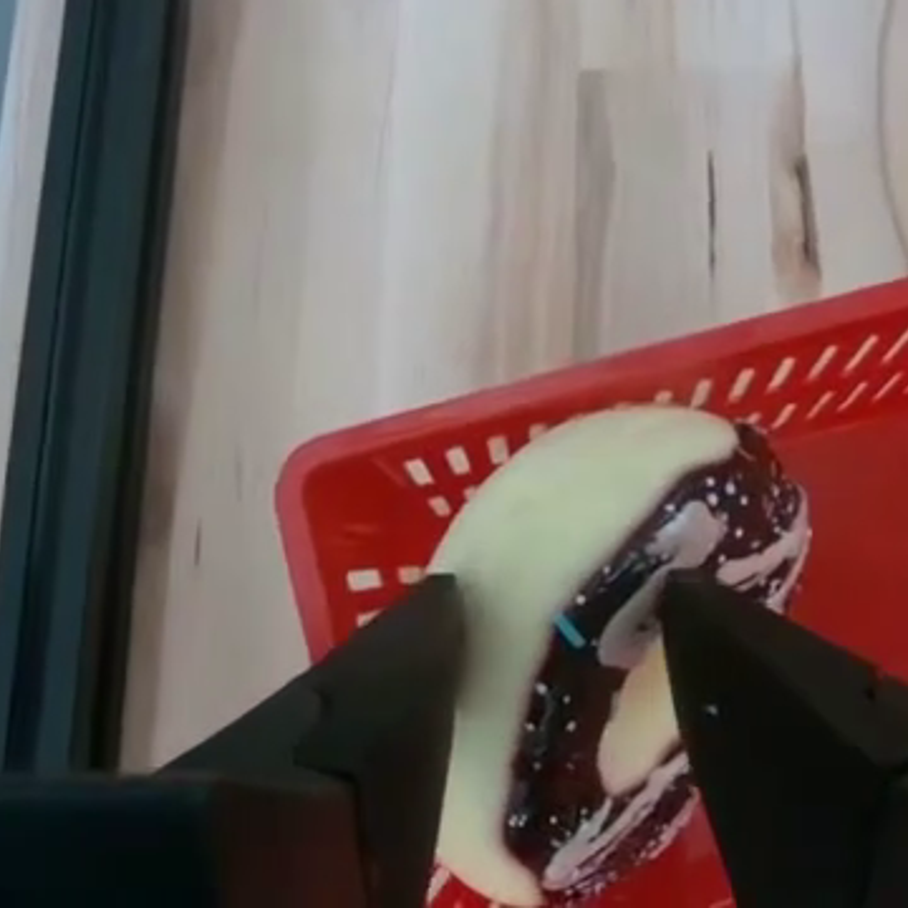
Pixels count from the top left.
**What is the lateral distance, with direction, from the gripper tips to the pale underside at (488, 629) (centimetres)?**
1.1 to the left

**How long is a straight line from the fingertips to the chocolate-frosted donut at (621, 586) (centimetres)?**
1.0

